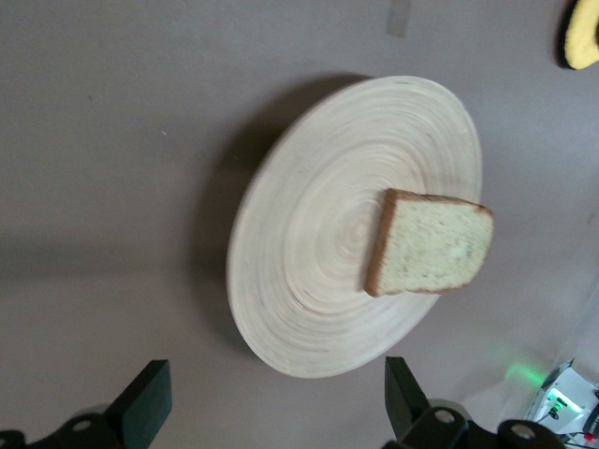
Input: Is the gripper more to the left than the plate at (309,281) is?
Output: Yes.
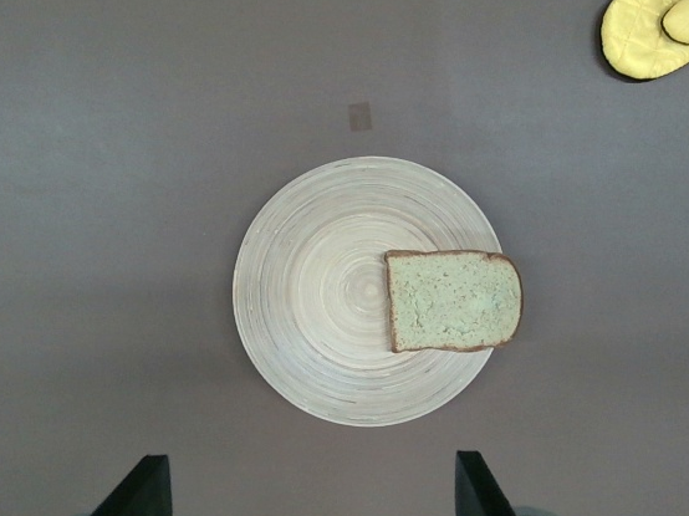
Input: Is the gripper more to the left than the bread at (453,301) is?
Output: Yes.
